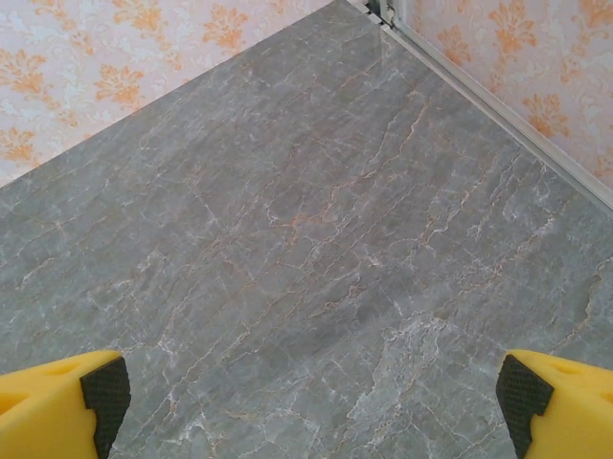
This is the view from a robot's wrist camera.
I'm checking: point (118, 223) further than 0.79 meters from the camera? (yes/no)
no
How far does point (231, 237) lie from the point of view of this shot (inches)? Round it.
14 inches
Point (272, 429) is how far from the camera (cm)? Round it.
27 centimeters
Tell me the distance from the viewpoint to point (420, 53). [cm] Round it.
41 centimeters
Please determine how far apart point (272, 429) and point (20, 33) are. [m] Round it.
0.43 meters
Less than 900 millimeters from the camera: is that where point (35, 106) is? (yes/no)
yes
